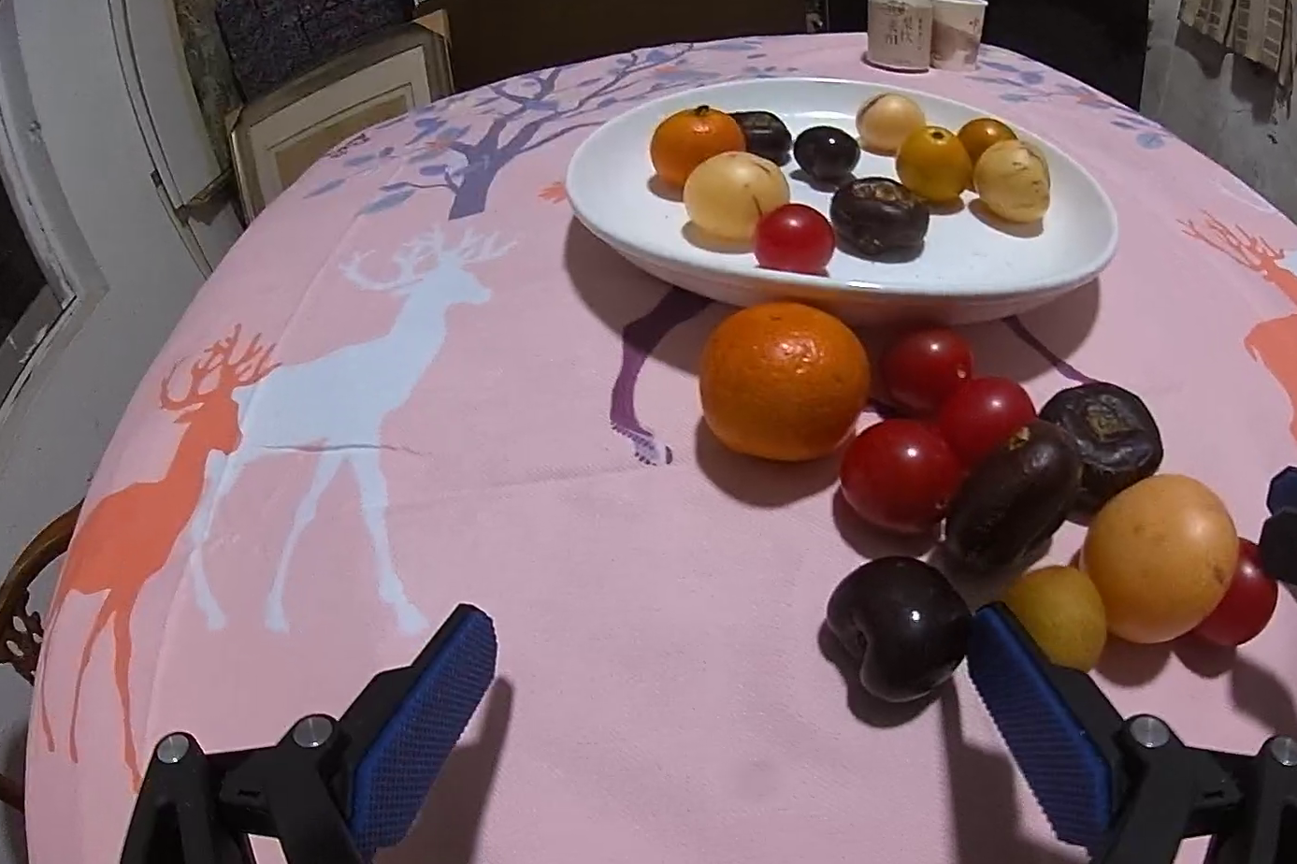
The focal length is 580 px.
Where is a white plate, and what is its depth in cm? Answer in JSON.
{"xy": [613, 179], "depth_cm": 25.4}
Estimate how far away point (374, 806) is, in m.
0.057
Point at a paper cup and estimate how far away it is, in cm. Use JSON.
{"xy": [957, 14], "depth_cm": 42.1}
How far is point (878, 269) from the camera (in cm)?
21.3
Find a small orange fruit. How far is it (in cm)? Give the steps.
Location: (785, 373)
Opposite edges: (701, 371), (869, 392)
Apparent span = √((869 - 701)² + (392 - 371)²) = 169 px
Physical span ≈ 4.5 cm
Distance from the camera = focal length · physical span / apparent span = 580 · 4.5 / 169 = 15.4 cm
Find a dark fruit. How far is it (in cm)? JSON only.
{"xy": [894, 613], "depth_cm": 11.2}
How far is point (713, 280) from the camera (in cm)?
17.2
